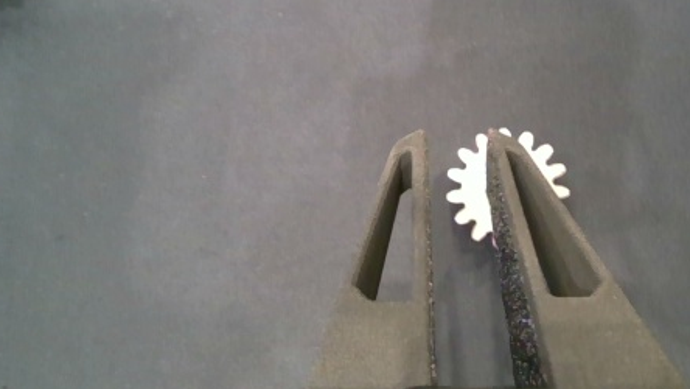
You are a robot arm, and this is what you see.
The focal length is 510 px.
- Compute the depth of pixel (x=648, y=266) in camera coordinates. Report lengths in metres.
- 0.180 m
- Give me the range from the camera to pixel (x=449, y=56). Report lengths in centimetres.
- 19.9 cm
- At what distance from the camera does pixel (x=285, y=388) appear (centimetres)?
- 21.3 cm
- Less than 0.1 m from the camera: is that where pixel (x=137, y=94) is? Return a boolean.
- false
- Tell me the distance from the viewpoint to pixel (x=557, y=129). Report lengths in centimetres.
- 18.9 cm
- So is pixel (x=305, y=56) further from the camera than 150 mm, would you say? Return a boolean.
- true
